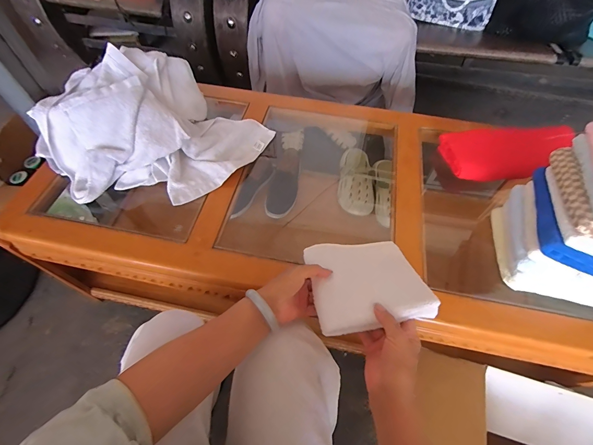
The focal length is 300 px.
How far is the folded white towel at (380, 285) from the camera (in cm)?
47.7
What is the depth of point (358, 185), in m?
0.971
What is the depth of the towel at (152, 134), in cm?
65.0
